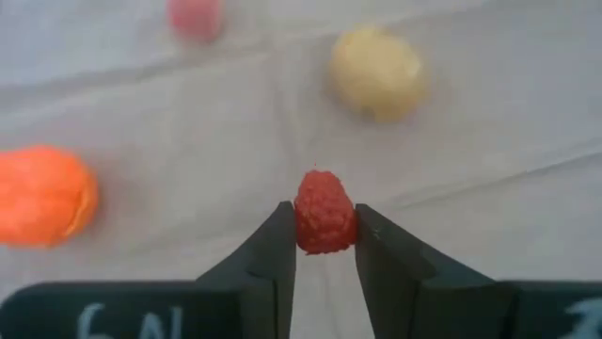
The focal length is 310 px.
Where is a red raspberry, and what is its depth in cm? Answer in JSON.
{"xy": [324, 213], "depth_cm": 9.7}
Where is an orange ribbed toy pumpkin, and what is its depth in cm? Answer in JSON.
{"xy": [49, 188], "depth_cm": 14.6}
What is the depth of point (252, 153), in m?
0.186
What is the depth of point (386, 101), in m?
0.162
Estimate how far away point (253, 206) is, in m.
0.181
